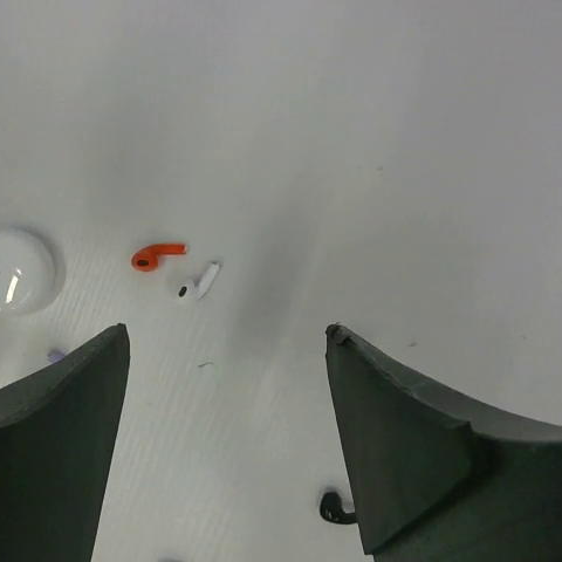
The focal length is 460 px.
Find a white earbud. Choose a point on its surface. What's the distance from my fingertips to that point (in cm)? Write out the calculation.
Where the fingertips would meet: pixel (227, 334), depth ≈ 14.9 cm
White earbud: pixel (192, 289), depth ≈ 26.4 cm
Forward = object depth - fingertip depth = 26.4 - 14.9 = 11.5 cm
Right of the fingertips ≈ -2.1 cm
Down from the fingertips ≈ -1.3 cm
Total distance = √(forward² + right² + down²) = √(11.5² + (-2.1)² + (-1.3)²) = 11.8 cm
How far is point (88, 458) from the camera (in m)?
0.11
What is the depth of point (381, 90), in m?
0.27
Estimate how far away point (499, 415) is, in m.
0.08
